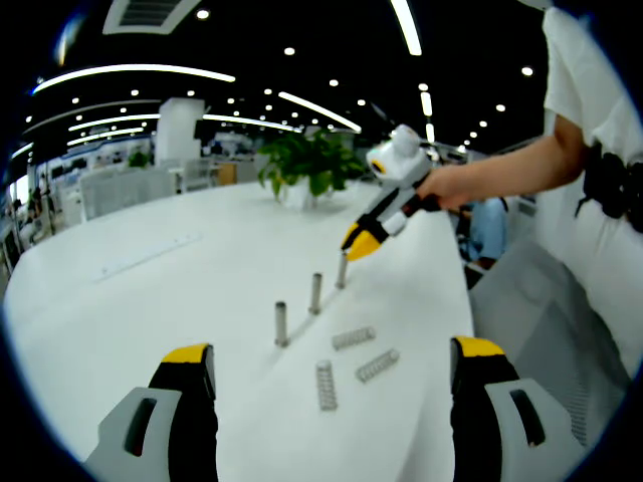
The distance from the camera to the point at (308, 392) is 16.5 cm.
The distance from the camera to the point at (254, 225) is 55.7 cm.
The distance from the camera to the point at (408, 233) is 65.4 cm.
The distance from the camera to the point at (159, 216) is 54.7 cm.
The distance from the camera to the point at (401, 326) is 26.3 cm.
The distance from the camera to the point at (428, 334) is 24.8 cm.
